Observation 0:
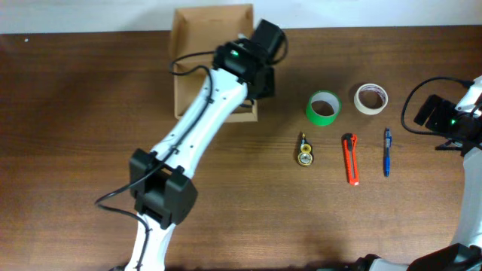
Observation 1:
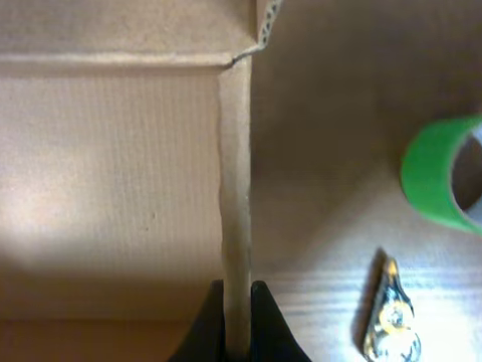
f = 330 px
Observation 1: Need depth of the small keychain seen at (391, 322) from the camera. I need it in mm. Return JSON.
{"value_mm": 274}

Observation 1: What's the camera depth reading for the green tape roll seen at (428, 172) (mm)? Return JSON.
{"value_mm": 242}

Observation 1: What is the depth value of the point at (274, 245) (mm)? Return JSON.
{"value_mm": 268}

